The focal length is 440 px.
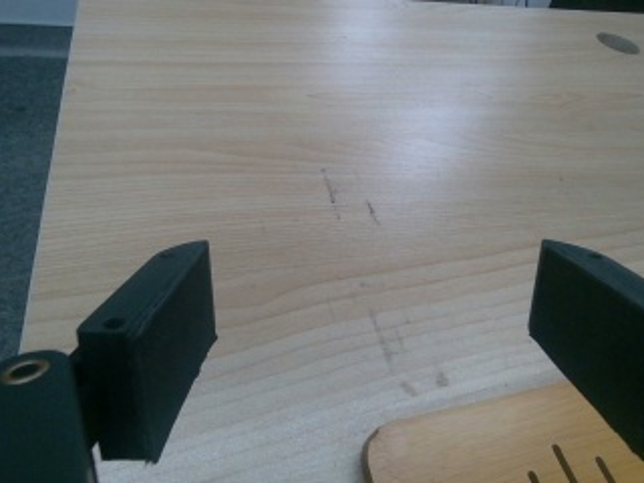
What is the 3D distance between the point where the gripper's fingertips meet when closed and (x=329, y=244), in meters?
0.117

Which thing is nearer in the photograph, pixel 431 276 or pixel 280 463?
pixel 280 463

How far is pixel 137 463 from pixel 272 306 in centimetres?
8.1

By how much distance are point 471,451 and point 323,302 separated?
0.087 m

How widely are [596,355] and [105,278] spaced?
0.190 m

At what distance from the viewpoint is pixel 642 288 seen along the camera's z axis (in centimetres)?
7.5

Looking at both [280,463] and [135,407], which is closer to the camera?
[135,407]

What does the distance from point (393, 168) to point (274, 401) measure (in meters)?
0.165

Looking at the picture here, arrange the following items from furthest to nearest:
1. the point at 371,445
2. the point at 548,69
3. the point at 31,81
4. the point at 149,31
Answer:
the point at 31,81 > the point at 548,69 > the point at 149,31 > the point at 371,445

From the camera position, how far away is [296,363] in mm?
185

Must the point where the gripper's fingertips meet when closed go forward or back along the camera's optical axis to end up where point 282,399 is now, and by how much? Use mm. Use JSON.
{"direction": "forward", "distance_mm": 61}

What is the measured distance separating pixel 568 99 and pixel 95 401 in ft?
1.397

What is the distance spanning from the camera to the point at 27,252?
88.6 cm

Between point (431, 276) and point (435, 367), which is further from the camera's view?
point (431, 276)

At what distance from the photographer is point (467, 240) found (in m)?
0.247

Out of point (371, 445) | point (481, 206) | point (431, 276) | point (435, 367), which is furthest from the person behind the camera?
point (481, 206)

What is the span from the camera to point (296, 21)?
1.293 ft

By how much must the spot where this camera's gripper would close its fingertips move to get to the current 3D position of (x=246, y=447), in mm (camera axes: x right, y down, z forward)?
(-39, 69, 48)

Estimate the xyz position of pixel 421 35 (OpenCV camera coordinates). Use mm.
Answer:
(96, -198, 416)

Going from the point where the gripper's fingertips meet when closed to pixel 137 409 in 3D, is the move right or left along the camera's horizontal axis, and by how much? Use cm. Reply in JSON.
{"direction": "left", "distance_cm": 3.9}

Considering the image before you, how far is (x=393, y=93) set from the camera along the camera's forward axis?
1.108 feet

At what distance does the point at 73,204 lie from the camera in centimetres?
22.2

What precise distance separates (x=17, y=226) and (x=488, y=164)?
3.221 feet

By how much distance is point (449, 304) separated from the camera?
0.216m

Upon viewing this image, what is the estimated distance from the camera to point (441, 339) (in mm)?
203

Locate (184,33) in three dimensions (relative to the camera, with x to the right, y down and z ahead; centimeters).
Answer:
(-11.0, -16.7, 34.9)

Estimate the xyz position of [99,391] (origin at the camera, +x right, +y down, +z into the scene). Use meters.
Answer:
(-0.033, 0.022, 0.065)
